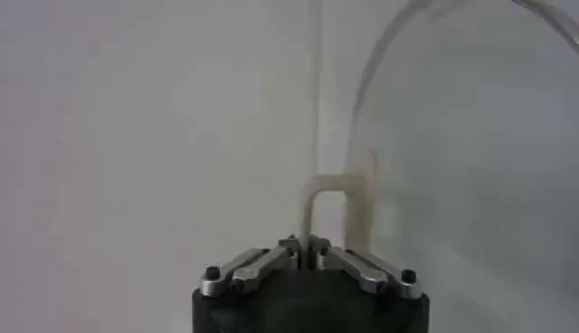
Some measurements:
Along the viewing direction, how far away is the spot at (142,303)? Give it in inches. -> 20.4
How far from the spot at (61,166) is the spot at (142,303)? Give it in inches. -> 10.5
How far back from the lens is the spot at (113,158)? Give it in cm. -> 48.0
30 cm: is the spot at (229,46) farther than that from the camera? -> Yes.
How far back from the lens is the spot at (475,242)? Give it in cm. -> 19.7
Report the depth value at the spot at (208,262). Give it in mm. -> 529
